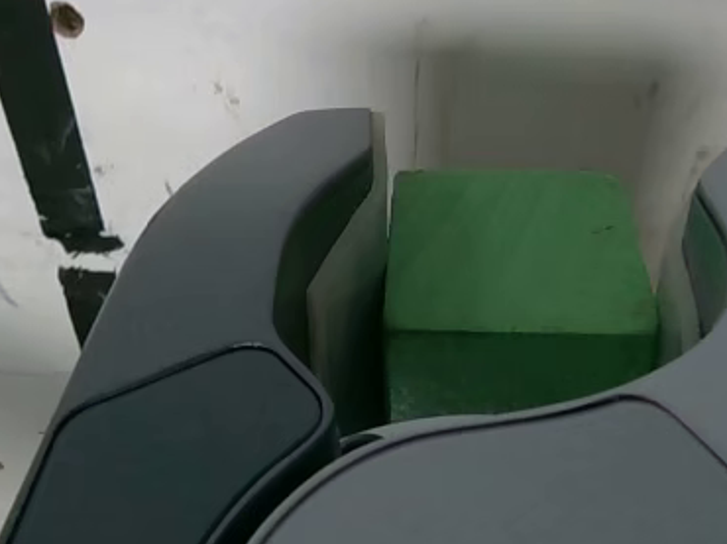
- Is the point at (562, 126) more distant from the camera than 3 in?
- yes
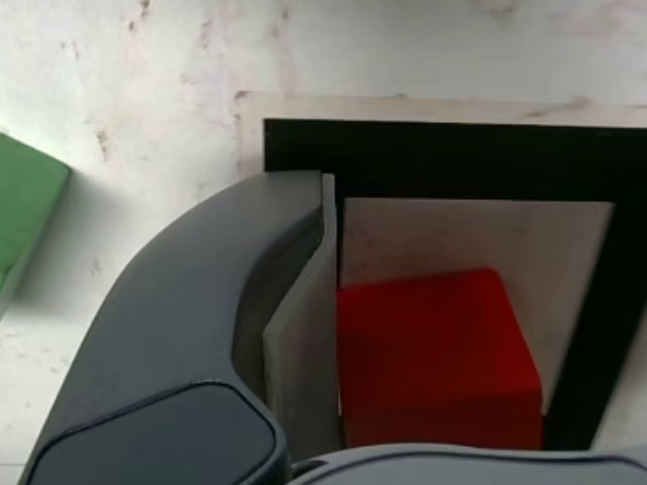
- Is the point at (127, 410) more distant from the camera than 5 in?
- no
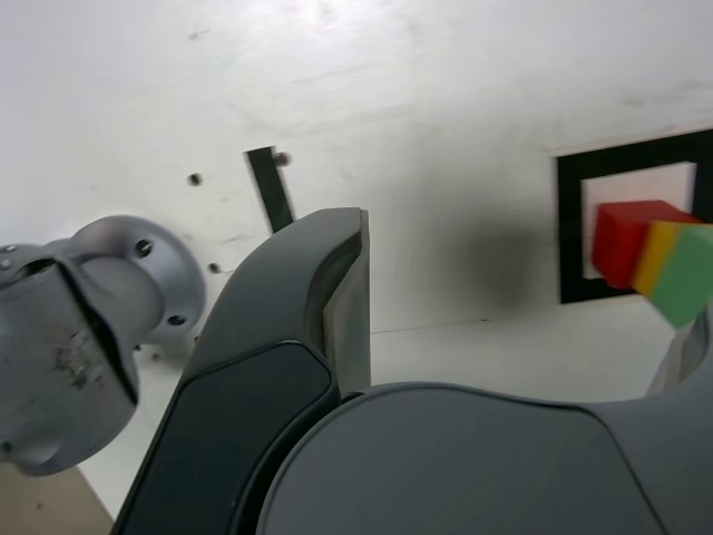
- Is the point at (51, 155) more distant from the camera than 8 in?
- yes
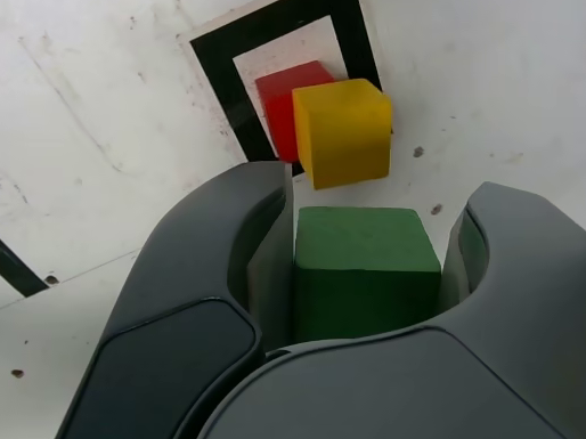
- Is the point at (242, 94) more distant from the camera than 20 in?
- no
